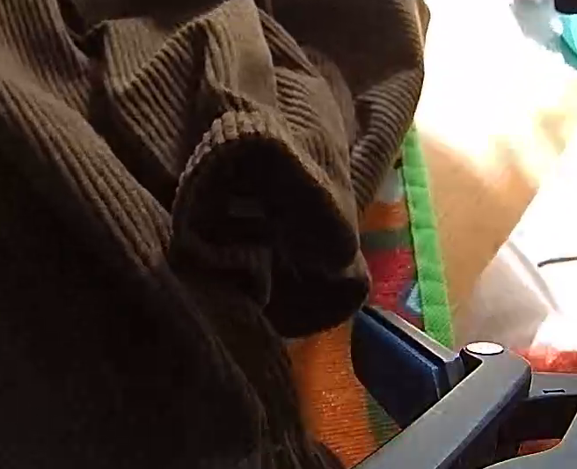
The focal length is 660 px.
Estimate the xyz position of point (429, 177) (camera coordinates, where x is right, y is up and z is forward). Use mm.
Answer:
(62, 23, 282)

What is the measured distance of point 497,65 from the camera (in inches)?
14.39

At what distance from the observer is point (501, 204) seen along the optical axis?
11.34 inches

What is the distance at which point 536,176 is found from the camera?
309mm

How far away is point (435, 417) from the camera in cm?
8.7

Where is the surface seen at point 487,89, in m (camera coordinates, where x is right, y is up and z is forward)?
(0.110, 0.075, 0.343)

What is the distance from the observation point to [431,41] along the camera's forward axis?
36.0 cm

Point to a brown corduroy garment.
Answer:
(70, 65)

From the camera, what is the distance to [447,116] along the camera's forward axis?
31.3 cm

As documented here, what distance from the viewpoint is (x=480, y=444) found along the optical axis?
8.4 cm

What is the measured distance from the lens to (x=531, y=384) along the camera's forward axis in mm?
99
